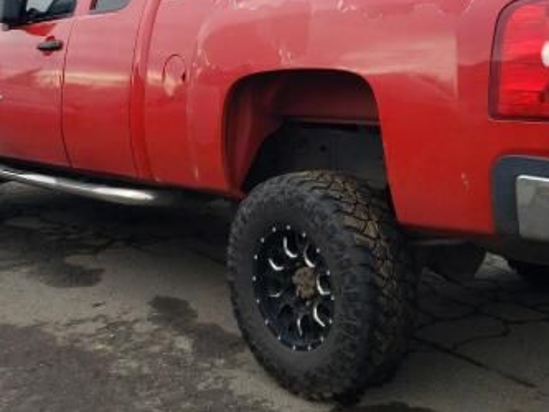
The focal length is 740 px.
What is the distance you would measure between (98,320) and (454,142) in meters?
2.10

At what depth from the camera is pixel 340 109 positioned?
2894 millimetres

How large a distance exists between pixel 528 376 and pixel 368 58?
58.3 inches

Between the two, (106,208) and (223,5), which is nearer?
(223,5)

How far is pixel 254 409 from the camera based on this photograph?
272 centimetres

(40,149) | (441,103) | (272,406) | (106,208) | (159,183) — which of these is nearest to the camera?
(441,103)

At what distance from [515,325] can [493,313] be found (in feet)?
0.54

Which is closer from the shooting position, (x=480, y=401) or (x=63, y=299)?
(x=480, y=401)

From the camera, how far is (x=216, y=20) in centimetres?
299

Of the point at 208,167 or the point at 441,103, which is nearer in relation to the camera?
the point at 441,103

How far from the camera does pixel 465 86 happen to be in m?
2.15

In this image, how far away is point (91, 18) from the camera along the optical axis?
12.5 ft

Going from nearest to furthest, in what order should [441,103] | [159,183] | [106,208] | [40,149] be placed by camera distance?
[441,103] → [159,183] → [40,149] → [106,208]

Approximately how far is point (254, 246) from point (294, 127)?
25.2 inches

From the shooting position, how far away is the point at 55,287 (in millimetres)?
4123

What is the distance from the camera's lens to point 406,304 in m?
2.50

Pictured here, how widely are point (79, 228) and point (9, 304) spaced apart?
5.22ft

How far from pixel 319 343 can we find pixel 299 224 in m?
0.44

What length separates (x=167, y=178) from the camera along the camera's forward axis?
344cm

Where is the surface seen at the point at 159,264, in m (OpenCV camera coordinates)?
(-0.68, 0.34, 4.53)

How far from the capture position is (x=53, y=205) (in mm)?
6177

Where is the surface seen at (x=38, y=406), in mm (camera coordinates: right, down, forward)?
(-835, 708, 2779)

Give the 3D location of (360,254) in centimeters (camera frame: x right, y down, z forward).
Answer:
(29, 16, 246)
